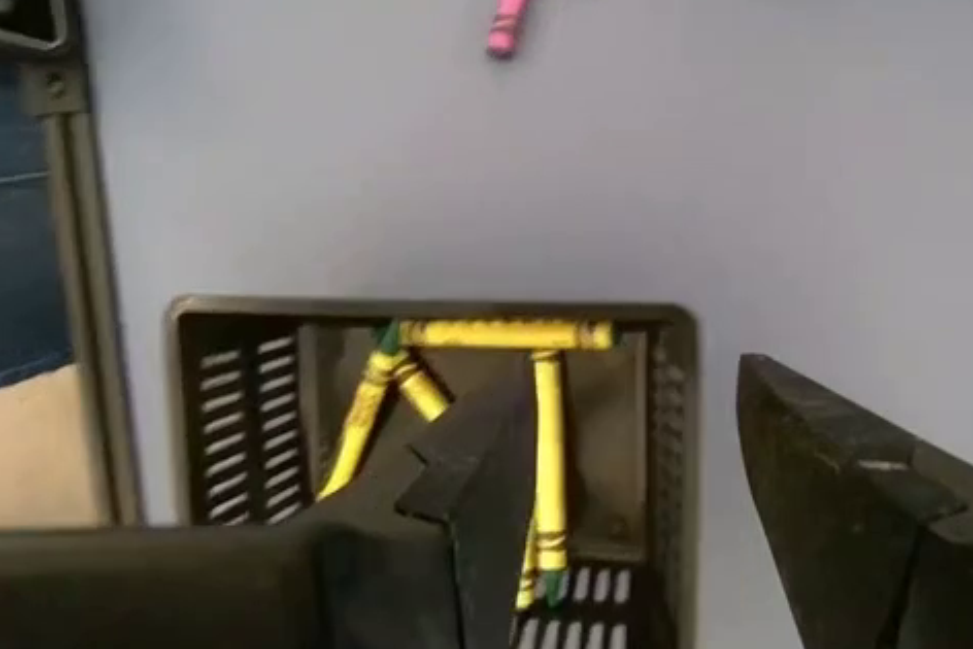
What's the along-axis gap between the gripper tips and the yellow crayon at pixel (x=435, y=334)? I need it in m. 0.109 m.
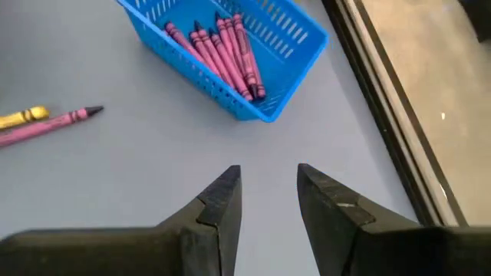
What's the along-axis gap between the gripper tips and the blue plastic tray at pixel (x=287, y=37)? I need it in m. 0.177 m.
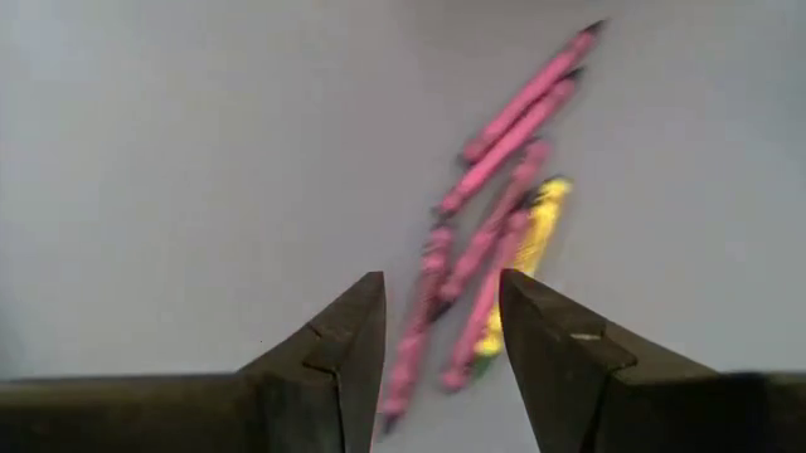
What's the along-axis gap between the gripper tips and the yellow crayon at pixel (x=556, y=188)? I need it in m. 0.072 m.
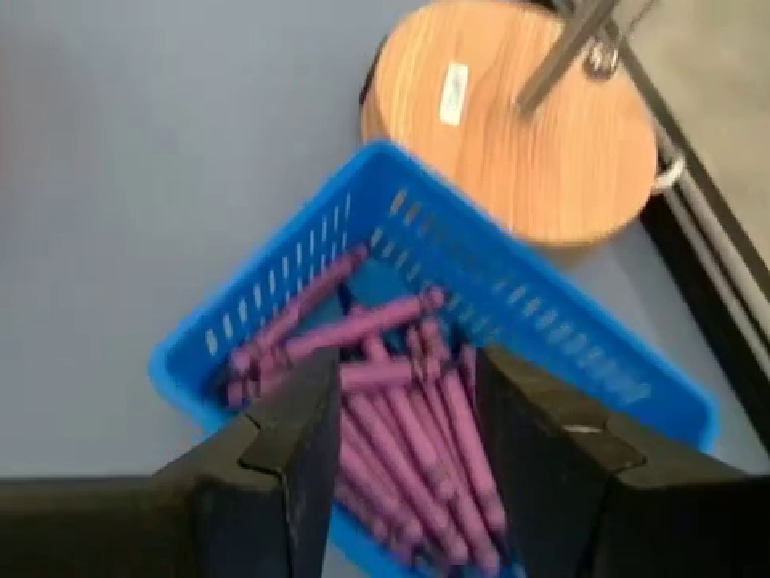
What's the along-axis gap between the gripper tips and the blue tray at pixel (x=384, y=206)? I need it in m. 0.104 m.
